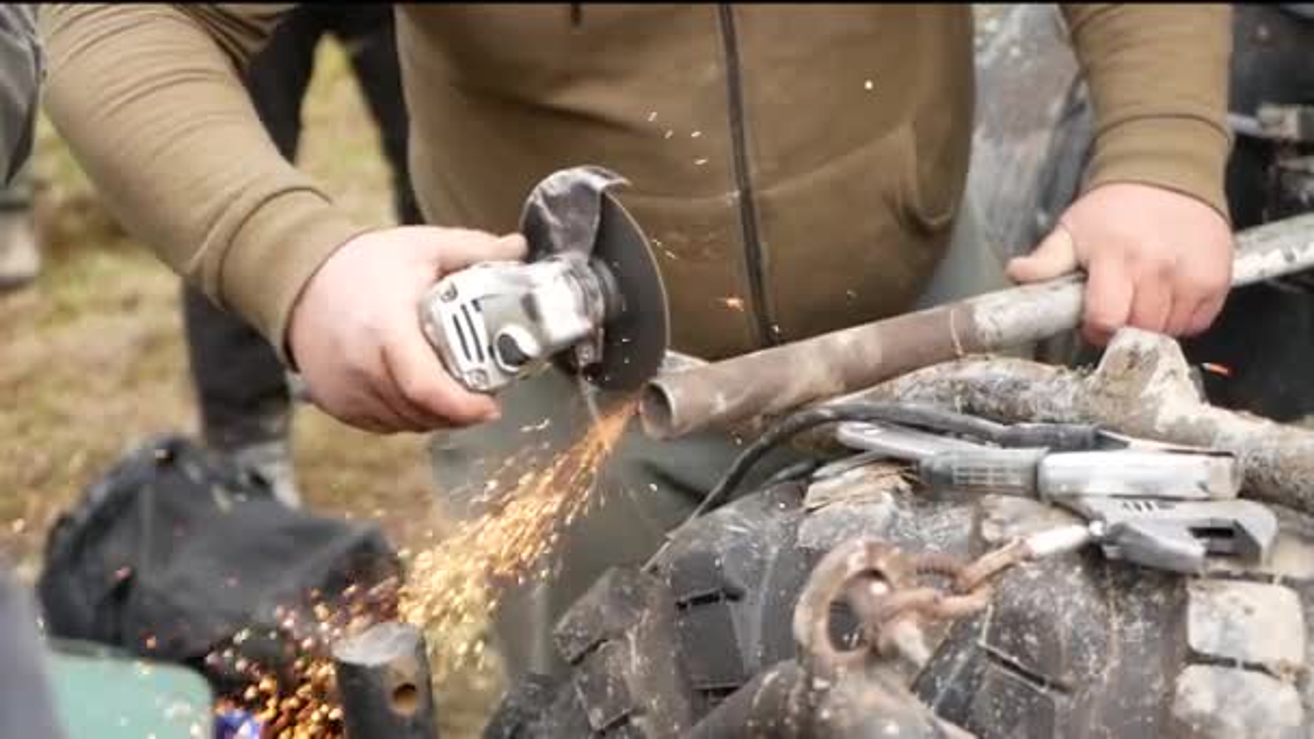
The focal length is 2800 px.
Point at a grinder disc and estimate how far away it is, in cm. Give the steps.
Location: (623, 258)
Opposite edges: (565, 169), (647, 379)
Apparent size = sqrt((647 - 565)**2 + (379 - 169)**2) = 225 px
Real size ~ 12.9 cm
Depth = focal length * real size / apparent size = 2800 * 12.9 / 225 = 160.5 cm
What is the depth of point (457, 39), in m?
1.945
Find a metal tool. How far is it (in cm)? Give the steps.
Location: (1092, 487)
Opposite edges: (837, 431), (1274, 530)
Apparent size = sqrt((1274 - 837)**2 + (530 - 431)**2) = 448 px
Real size ~ 23.5 cm
Depth = focal length * real size / apparent size = 2800 * 23.5 / 448 = 146.9 cm
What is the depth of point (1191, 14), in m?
2.009
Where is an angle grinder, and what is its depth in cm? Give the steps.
Location: (556, 297)
Opposite edges: (441, 357), (649, 247)
Apparent size = sqrt((649 - 441)**2 + (357 - 247)**2) = 235 px
Real size ~ 13.4 cm
Depth = focal length * real size / apparent size = 2800 * 13.4 / 235 = 159.7 cm
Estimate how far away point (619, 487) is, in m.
1.895
